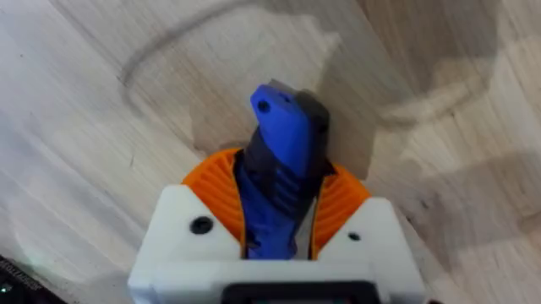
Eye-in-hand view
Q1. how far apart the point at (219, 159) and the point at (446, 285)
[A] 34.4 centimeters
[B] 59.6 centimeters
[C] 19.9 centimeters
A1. C

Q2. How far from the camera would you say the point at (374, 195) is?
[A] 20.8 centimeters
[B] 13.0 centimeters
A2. A

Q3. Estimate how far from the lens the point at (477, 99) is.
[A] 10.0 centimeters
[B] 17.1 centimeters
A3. B

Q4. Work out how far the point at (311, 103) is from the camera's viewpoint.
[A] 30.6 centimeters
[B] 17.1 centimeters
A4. B

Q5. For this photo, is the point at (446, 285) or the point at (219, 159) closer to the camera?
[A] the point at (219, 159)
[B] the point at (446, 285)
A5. A

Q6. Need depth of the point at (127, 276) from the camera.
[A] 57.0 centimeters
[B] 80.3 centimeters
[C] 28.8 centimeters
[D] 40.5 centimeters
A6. C

